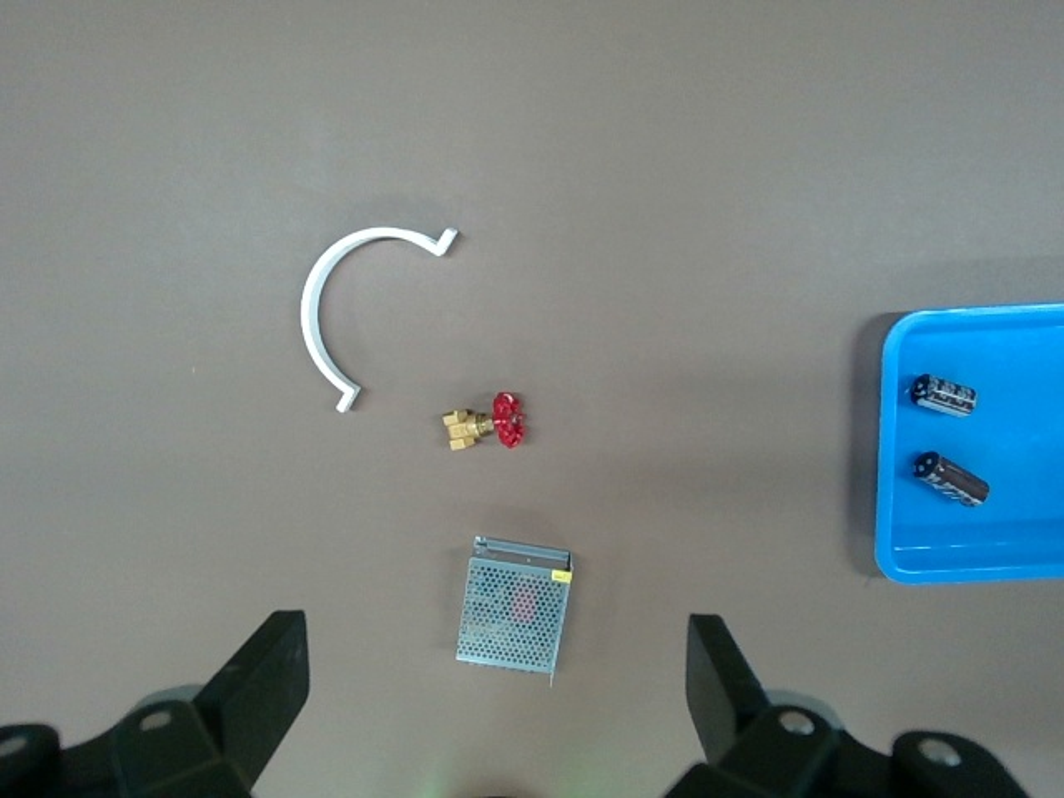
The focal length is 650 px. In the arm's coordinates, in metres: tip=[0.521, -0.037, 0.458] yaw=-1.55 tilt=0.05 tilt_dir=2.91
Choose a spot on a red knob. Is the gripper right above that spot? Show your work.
Red knob: pixel (507, 416)
Going straight down, the gripper lands at: (532, 406)
Error right in the picture ≈ -0.022 m
Error up in the picture ≈ -0.004 m
Picture right, in the arm's axes = (cos(yaw), sin(yaw)) = (cos(-1.55), sin(-1.55)) = (0.021, -1.000)
Picture up, in the arm's axes = (-sin(yaw), cos(yaw)) = (1.000, 0.021)
Move = error right · picture right + error up · picture up = -0.022 · (0.021, -1.000) + (-0.004) · (1.000, 0.021) = (-0.004, 0.022) m
Goal = tip + move = (0.521, -0.037) + (-0.004, 0.022) = (0.517, -0.015) m
Length of the move = √((-0.004)² + 0.022²) = 0.022 m
Lined up (within 0.02 m)? 0.022 ≥ 0.02, so no
